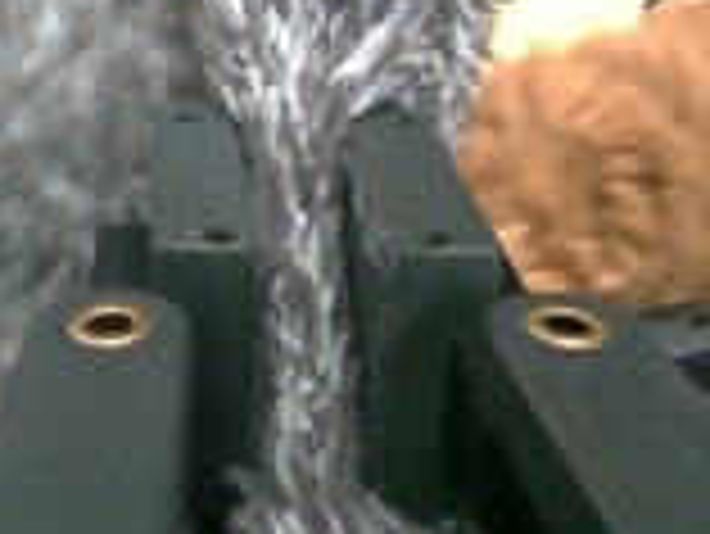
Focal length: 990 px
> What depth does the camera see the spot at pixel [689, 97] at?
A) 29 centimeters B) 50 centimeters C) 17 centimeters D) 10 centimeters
C
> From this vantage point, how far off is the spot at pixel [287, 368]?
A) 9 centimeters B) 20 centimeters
A
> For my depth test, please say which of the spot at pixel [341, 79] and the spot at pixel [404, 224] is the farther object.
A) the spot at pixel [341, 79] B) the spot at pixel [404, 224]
A
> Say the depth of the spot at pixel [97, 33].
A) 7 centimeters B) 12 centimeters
B
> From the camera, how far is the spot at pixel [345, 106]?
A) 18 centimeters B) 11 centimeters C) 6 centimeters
B
